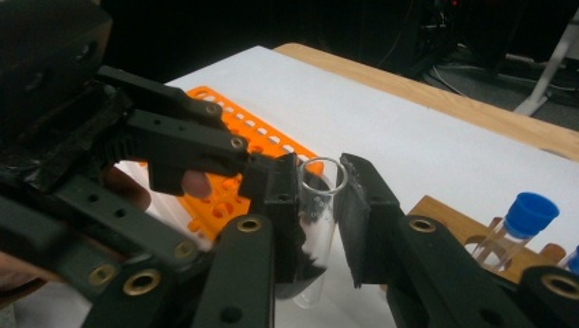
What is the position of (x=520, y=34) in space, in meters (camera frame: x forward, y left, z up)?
(1.728, -1.361, 0.755)

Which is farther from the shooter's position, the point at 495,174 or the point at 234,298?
the point at 495,174

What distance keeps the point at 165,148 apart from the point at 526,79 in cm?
211.5

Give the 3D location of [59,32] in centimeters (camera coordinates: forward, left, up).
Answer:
(9.9, 7.7, 4.4)

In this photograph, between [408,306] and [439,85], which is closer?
[408,306]

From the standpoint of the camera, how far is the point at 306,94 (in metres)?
0.478

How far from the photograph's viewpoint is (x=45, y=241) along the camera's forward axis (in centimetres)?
8.1

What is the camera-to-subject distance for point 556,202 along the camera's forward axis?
0.933ft

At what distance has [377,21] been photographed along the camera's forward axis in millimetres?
1454

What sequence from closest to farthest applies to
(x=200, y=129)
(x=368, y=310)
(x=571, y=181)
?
1. (x=200, y=129)
2. (x=368, y=310)
3. (x=571, y=181)

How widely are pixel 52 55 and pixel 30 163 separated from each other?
0.036 metres

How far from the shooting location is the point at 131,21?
970 millimetres

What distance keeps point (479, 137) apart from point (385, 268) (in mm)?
362

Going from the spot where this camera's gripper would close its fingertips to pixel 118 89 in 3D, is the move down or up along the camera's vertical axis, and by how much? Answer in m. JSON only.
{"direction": "up", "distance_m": 0.039}

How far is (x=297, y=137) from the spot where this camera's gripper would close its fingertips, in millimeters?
289

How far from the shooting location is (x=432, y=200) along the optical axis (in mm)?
193

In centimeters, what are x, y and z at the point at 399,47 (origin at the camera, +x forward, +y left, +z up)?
(151.6, -56.7, 59.7)

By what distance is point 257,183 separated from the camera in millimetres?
121

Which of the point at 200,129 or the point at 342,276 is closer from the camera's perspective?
the point at 200,129

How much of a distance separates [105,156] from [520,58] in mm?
2329

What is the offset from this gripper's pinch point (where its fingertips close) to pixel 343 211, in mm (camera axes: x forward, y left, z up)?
(-21, -8, -8)

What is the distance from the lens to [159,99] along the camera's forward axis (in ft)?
0.423

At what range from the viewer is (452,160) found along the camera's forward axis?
1.113 ft

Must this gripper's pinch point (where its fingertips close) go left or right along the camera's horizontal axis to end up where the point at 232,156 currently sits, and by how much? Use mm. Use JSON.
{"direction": "left", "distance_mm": 33}

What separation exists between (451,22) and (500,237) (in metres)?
2.033

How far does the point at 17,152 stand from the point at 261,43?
4.962ft

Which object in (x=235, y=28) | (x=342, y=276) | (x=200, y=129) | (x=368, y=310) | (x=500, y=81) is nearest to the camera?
(x=200, y=129)
